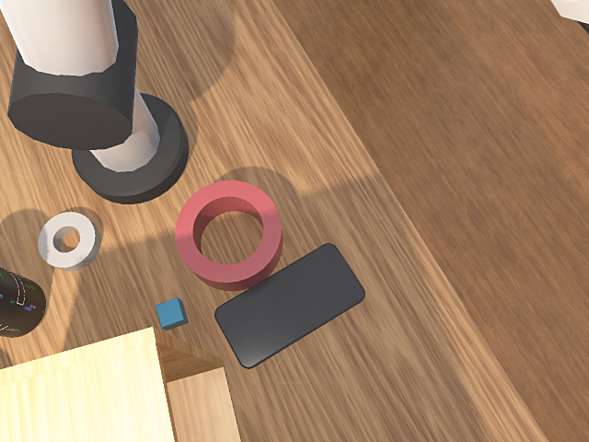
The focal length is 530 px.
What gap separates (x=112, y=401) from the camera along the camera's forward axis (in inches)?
11.20

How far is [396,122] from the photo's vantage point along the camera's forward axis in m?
1.42

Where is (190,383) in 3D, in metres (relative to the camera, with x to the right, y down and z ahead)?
(-0.110, 0.170, 0.546)

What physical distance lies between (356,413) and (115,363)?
32.3 centimetres

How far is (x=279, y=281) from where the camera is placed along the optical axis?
22.79 inches

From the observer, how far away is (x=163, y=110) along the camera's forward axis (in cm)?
61.9

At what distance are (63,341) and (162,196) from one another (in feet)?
0.64

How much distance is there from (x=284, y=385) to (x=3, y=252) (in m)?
0.36

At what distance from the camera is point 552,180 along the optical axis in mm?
1360

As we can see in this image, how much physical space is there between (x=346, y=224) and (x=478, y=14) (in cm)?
118.4

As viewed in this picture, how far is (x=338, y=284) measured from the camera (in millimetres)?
577

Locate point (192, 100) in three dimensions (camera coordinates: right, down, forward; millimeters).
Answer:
(-129, -153, 662)

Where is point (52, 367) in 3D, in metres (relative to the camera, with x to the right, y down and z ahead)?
(-0.136, 0.083, 0.290)

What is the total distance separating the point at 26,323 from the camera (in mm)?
547

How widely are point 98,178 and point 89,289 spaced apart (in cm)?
12.8

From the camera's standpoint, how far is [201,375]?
0.55 meters

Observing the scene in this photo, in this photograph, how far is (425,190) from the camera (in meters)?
1.36

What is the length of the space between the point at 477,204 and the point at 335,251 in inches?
33.95
